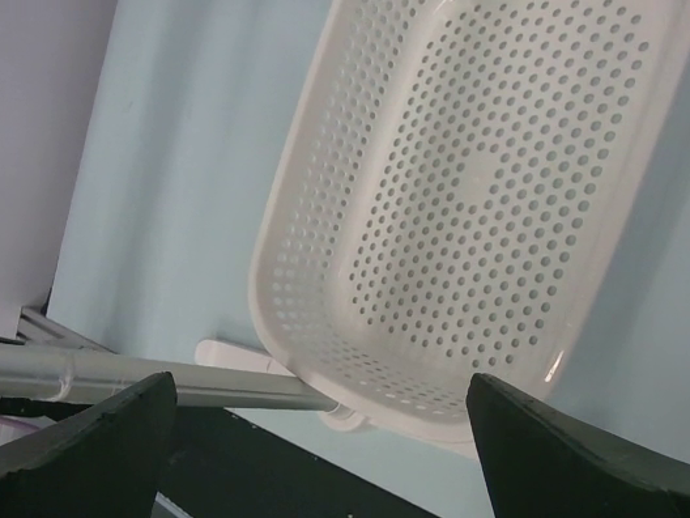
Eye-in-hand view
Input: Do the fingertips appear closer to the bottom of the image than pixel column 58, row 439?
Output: No.
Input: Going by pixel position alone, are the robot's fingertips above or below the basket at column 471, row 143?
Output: In the picture, the robot's fingertips are below the basket at column 471, row 143.
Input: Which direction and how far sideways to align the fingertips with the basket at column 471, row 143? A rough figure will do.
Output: 4 inches to the right, approximately.
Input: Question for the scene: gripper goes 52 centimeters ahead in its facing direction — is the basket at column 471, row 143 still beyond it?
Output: no
